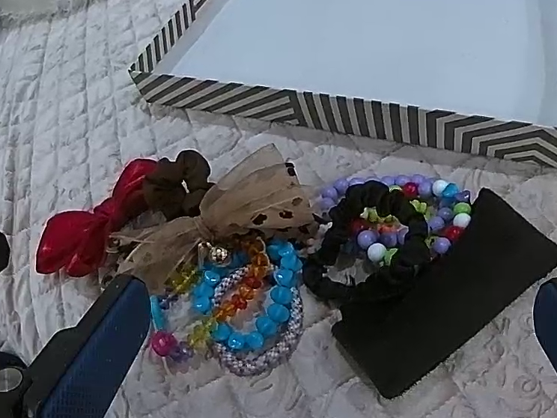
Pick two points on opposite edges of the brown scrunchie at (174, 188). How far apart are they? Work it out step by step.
Real size ≈ 3.3 cm
Edge pixels: (152, 170), (203, 196)
Size in the image = √((203 - 152)² + (196 - 170)²) = 57 px
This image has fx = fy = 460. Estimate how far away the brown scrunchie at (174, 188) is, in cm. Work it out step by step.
Distance = focal length · real size / size in the image = 460 · 3.3 / 57 = 26.6 cm
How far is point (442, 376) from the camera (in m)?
0.20
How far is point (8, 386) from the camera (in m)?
0.06
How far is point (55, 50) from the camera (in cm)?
46.8
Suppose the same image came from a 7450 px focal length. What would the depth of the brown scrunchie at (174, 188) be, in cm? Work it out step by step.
Distance = focal length · real size / size in the image = 7450 · 3.3 / 57 = 431.3 cm
